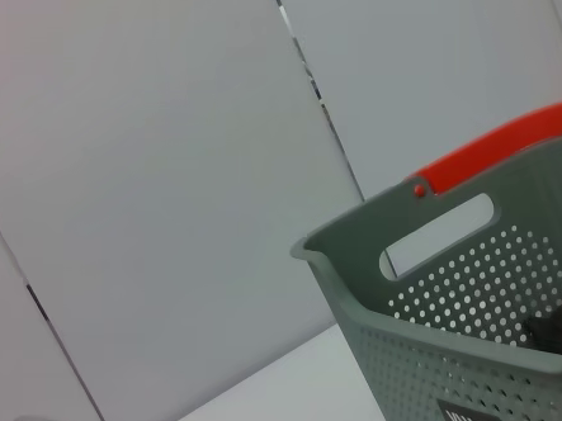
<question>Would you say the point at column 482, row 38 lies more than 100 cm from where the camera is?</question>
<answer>no</answer>
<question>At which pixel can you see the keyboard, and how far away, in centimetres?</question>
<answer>There isn't a keyboard in this view.</answer>
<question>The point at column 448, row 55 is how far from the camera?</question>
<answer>Approximately 72.1 cm.</answer>
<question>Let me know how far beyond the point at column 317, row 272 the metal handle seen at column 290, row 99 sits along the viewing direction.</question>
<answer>There isn't a metal handle in this view.</answer>
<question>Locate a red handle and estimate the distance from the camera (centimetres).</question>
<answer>column 561, row 128, 59.0 cm</answer>
